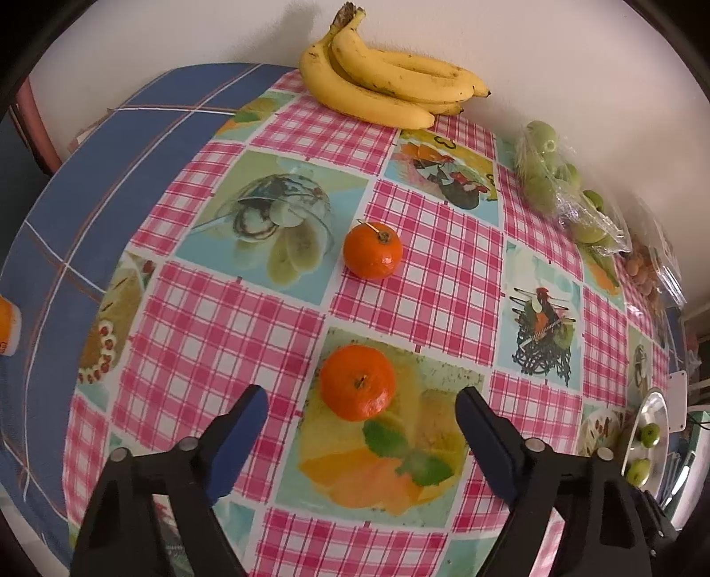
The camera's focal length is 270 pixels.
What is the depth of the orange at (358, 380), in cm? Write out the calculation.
Actual size ≈ 3.8 cm
Edges: (328, 407), (386, 357)
Size in pixels = √((386 - 328)² + (407 - 357)²) = 77 px
Distance from the camera = focal length · actual size / size in pixels = 270 · 3.8 / 77 = 13.3 cm
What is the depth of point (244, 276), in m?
0.160
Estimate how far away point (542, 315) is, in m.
0.198
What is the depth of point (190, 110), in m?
0.204
